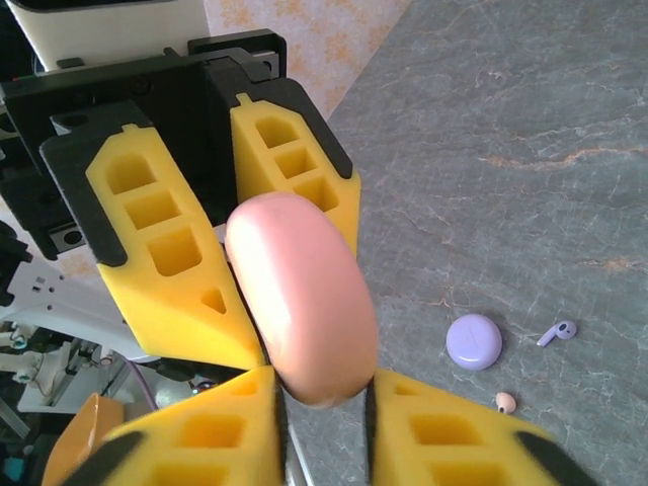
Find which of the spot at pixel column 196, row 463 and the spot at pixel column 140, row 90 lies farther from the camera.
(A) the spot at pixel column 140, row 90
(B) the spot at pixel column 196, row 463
A
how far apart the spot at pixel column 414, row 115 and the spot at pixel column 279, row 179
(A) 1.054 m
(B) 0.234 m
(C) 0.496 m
C
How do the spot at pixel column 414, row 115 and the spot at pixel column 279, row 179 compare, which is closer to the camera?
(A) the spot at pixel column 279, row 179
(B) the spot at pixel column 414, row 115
A
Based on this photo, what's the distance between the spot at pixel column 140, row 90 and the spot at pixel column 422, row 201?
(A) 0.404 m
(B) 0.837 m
A
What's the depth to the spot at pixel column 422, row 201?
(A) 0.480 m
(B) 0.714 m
A
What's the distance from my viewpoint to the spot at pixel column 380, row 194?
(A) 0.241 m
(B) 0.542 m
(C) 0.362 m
B
